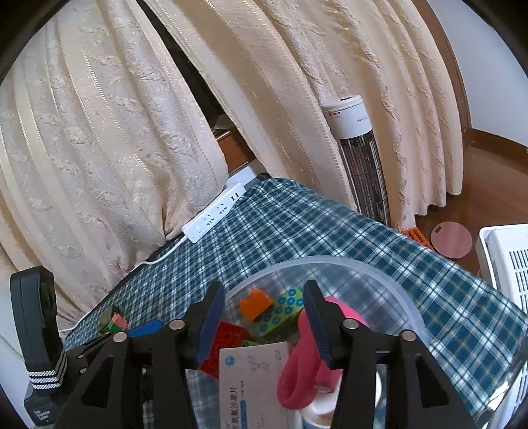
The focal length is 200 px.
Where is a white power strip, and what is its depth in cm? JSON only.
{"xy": [215, 212], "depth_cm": 48.1}
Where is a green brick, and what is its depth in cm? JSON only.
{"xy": [286, 307], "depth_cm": 19.8}
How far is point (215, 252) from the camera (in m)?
0.387
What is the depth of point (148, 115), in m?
0.396
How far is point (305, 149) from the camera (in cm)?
48.1
